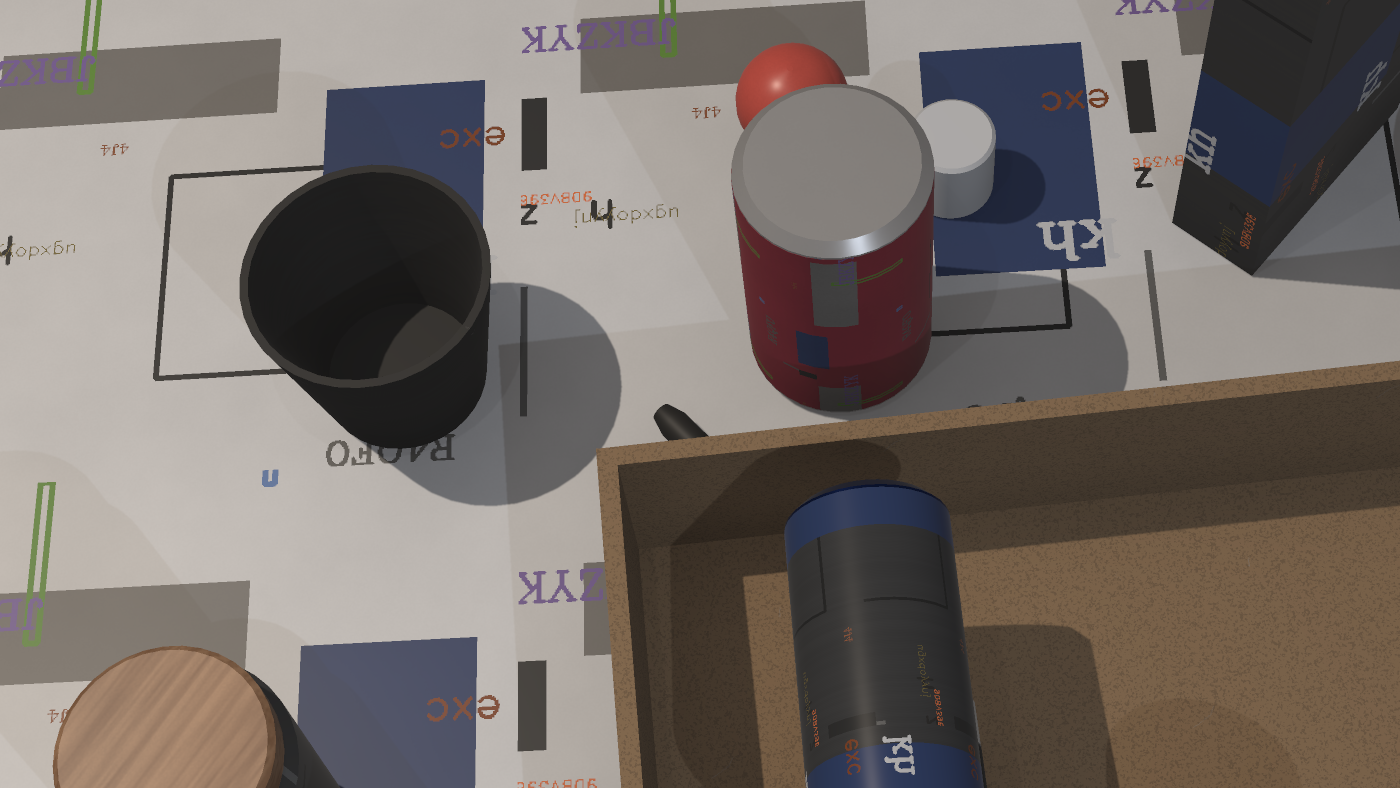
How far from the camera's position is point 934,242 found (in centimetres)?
93.2

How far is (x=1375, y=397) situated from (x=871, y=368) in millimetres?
170

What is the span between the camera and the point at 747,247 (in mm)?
826

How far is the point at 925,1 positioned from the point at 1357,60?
0.641ft

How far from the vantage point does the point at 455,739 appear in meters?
0.860

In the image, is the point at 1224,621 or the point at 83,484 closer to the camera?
the point at 1224,621

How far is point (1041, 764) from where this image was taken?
838 millimetres

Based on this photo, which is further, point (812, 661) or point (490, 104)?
point (490, 104)

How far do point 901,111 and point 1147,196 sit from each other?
156mm

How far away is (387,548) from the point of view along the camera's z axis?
2.931ft

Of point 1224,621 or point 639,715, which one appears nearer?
point 639,715

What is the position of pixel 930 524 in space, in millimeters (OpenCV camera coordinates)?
(72, 41, 776)

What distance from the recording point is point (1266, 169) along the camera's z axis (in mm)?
853

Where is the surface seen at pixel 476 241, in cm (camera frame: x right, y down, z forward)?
(-7.7, -5.3, 86.3)

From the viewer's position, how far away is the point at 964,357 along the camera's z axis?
91.0 centimetres

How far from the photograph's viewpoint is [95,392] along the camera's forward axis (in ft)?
3.051

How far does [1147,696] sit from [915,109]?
24.9 cm
